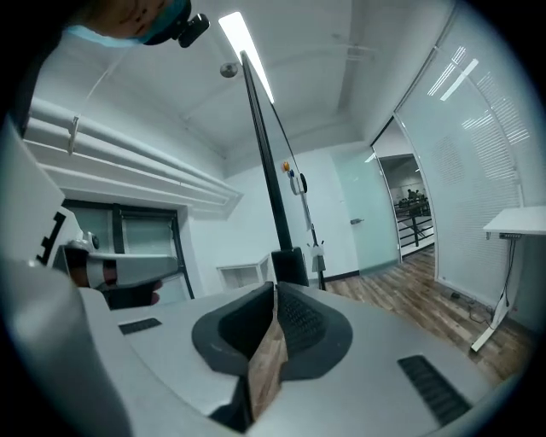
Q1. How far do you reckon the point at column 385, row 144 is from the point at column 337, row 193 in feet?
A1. The straight-line distance between the point at column 385, row 144 and the point at column 337, row 193 is 5.0 ft.

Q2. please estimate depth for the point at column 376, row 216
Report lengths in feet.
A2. From where the picture was taken, the point at column 376, row 216 is about 6.4 ft away.

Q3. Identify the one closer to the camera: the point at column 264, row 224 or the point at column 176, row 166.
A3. Depth-wise, of the point at column 264, row 224 and the point at column 176, row 166, the nearer is the point at column 176, row 166.

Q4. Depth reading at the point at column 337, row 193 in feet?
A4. The camera sees the point at column 337, row 193 at a depth of 7.1 ft.

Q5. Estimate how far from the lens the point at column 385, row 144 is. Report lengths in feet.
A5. The camera's distance to the point at column 385, row 144 comes out to 6.2 ft.

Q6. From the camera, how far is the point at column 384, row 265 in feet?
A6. The point at column 384, row 265 appears at a camera distance of 6.1 ft.

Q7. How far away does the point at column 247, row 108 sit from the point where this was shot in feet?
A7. The photo places the point at column 247, row 108 at a depth of 6.4 ft.

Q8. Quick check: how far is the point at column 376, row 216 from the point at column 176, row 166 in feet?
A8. The 3D distance between the point at column 376, row 216 and the point at column 176, row 166 comes to 10.0 ft.

